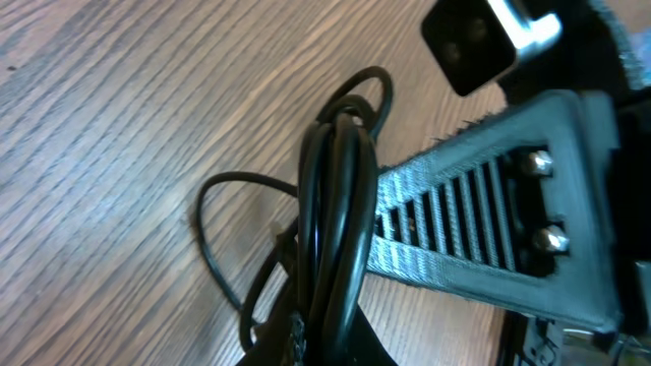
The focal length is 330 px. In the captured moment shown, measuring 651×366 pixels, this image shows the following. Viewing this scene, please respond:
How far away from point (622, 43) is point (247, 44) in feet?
0.782

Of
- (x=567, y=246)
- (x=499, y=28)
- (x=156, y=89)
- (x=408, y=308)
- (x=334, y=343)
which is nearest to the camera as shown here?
(x=334, y=343)

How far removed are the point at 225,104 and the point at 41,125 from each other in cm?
11.0

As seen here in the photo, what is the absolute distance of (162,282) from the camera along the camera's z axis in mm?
205

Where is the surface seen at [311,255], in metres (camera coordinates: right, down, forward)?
(-0.003, 0.017, 0.078)

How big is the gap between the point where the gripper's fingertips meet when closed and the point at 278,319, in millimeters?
27

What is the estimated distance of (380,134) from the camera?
1.078ft

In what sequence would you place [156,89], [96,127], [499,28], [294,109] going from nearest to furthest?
[499,28] → [96,127] → [156,89] → [294,109]

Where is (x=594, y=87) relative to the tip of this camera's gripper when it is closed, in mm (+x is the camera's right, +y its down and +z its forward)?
(93, -67, 17)

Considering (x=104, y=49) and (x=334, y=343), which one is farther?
(x=104, y=49)

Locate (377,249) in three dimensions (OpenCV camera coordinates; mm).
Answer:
(14, 18, 89)

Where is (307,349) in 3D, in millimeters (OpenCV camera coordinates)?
(-4, 35, 70)

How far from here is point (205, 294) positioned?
217 millimetres

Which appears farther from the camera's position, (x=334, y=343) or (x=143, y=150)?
(x=143, y=150)

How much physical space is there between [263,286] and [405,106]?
0.236 meters

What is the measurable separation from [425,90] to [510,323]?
0.910 ft

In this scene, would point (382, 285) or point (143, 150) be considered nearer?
point (143, 150)

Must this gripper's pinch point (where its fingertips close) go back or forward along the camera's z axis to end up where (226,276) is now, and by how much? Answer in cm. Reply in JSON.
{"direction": "forward", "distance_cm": 13.0}

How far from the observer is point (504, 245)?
3.56 inches

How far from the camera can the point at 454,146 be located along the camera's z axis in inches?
3.62

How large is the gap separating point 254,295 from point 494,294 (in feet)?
0.572

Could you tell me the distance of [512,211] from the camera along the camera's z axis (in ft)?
0.304

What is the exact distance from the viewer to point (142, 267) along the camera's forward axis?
20.1cm

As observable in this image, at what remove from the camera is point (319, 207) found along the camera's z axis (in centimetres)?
8.0

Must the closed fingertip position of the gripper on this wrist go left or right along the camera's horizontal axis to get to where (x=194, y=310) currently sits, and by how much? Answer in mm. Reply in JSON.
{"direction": "left", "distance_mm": 84}

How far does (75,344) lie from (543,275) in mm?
223

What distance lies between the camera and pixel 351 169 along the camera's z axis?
0.079m
